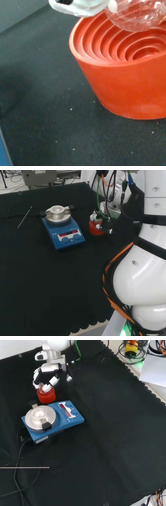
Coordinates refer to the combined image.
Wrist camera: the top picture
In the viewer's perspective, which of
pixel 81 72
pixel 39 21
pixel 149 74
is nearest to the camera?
pixel 149 74

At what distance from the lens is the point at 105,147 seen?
0.446ft

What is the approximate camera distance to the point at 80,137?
0.149m

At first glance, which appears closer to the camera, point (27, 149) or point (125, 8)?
point (125, 8)

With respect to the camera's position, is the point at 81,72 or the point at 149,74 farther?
the point at 81,72

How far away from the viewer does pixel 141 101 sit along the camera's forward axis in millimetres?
127

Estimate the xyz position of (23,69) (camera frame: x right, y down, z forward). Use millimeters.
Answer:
(-69, -15, 247)

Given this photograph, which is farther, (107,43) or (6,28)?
(6,28)

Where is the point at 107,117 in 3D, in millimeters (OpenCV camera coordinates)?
(17, 25, 153)

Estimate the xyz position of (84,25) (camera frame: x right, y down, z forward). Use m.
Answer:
(0.001, -0.044, 0.164)

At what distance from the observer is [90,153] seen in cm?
13.8

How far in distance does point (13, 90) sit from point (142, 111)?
5.66 inches

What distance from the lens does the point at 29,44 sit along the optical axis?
0.951 feet

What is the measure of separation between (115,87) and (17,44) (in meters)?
0.217

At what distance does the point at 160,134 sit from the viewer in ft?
0.419

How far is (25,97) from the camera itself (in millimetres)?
207

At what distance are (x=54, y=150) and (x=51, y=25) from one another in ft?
0.673

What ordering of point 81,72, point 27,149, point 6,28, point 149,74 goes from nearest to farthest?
point 149,74
point 27,149
point 81,72
point 6,28

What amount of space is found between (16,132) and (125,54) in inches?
4.31

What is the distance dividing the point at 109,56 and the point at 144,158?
0.233ft

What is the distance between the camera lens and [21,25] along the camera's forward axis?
0.354 m

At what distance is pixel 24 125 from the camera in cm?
18.0
